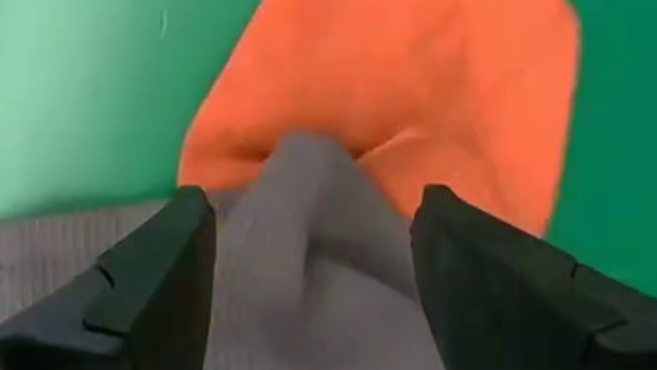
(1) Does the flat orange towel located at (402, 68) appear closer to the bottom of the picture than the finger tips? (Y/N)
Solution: N
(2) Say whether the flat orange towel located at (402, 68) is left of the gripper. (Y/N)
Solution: N
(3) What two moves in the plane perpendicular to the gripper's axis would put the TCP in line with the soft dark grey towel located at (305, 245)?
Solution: right by 0.7 cm, down by 6.0 cm
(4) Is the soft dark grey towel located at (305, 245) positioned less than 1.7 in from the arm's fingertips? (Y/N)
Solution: N
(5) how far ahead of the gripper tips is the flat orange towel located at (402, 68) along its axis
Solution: approx. 12.6 cm
